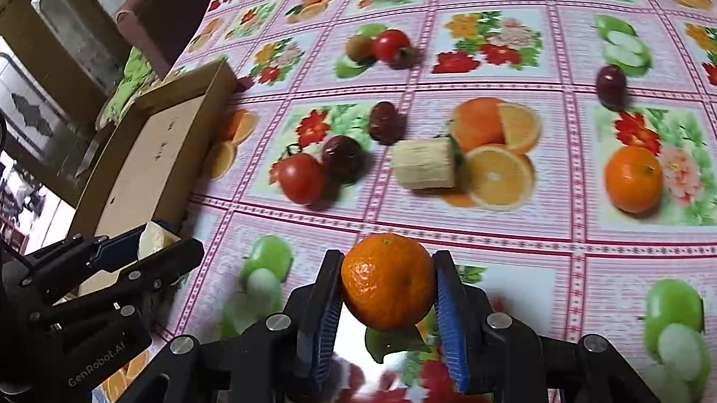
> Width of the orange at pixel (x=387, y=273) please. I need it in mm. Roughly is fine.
30 mm
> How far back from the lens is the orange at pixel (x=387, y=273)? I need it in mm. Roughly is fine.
98 mm
